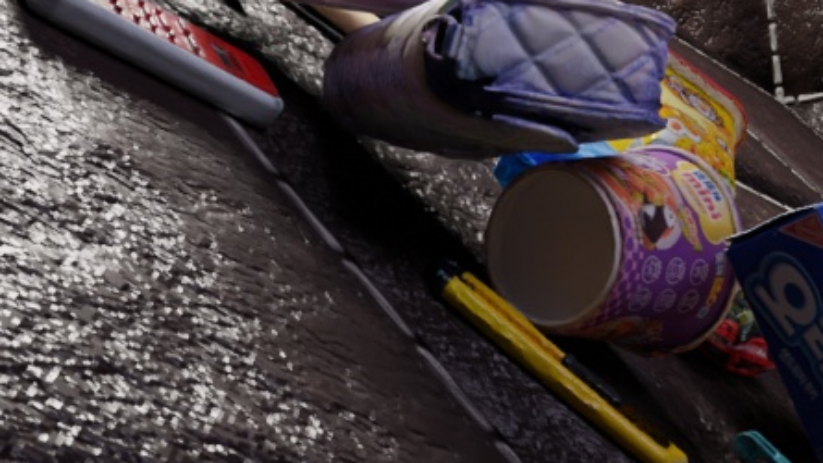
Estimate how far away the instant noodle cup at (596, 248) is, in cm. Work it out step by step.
Opposite edges: (483, 234), (738, 232)
Real size: about 12.8 cm
Size in the image = sqrt((738 - 483)^2 + (234 - 232)^2) = 255 px
Focal length: about 1700 px
Distance = focal length * real size / size in the image = 1700 * 12.8 / 255 = 85.3 cm
